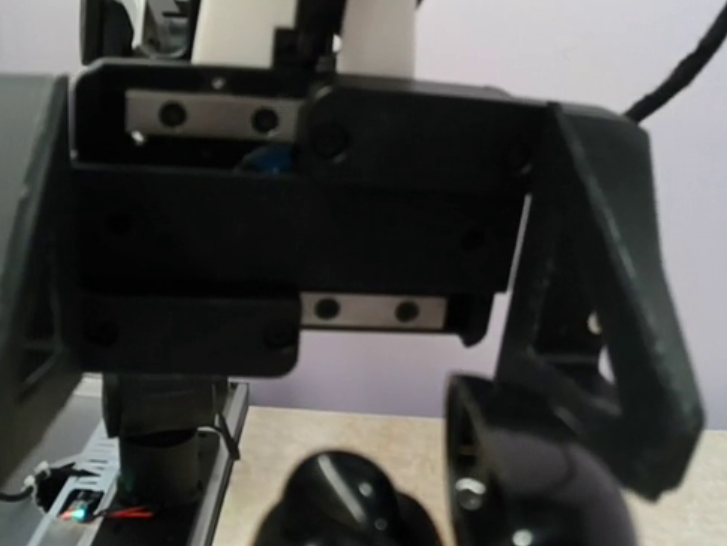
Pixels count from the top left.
Query: Could you check which is nearer to the camera, the surface at (681,270) or the surface at (452,202)?
Options: the surface at (452,202) | the surface at (681,270)
Result: the surface at (452,202)
Query: So how far away from us is the surface at (141,316) in this picture?
Options: 0.293 meters | 0.156 meters | 0.083 meters
Result: 0.156 meters
Query: How far away does the surface at (133,175) sit from the point where this was shot?
Options: 0.522 meters | 0.343 meters | 0.149 meters | 0.226 meters
Result: 0.149 meters
Query: Tell me the distance between the camera and the surface at (645,225).
Options: 0.126 meters | 0.254 meters
Result: 0.126 meters
Query: Find the distance between the surface at (555,364) and the camera.
Options: 0.153 meters | 0.089 meters
Result: 0.153 meters
Query: Estimate the camera's range to the surface at (681,416).
Options: 0.070 meters | 0.100 meters | 0.143 meters
Result: 0.100 meters
